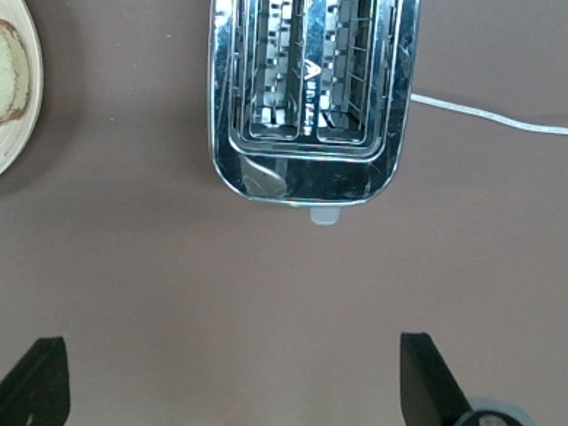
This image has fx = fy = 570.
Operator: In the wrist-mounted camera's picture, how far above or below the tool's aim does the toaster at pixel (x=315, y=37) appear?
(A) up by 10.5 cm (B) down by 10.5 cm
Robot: (A) up by 10.5 cm
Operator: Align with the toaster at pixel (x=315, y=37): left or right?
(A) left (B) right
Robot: (B) right
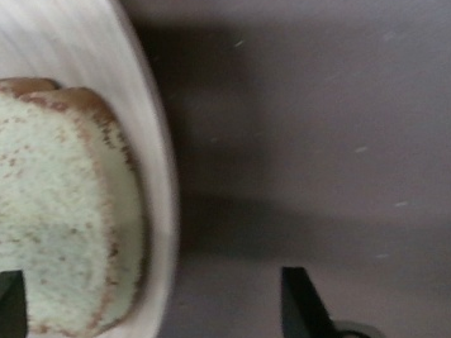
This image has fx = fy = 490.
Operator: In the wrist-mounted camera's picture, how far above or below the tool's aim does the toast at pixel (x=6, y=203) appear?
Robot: Up by 1.2 cm.
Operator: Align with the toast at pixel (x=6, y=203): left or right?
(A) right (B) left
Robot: (B) left
